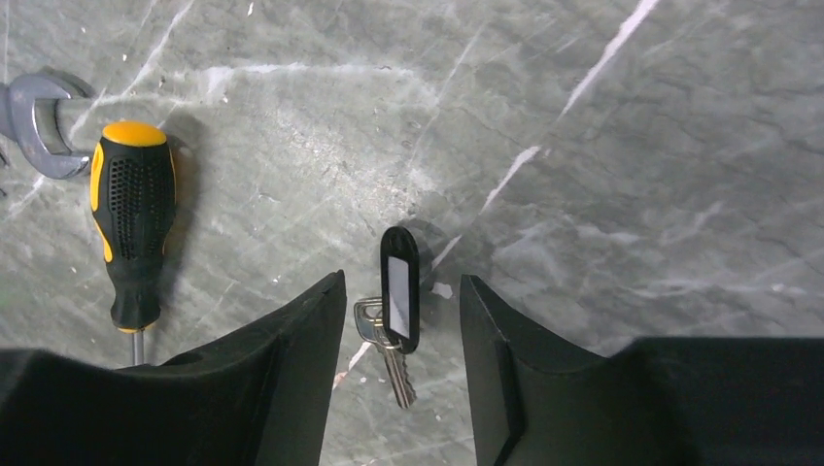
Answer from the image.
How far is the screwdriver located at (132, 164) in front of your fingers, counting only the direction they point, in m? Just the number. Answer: 0.039
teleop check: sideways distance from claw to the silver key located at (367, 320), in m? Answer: left: 0.016
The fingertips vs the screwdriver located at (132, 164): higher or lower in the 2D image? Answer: lower
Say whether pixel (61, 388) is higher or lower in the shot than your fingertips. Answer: lower
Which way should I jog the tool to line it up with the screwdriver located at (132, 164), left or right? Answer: left
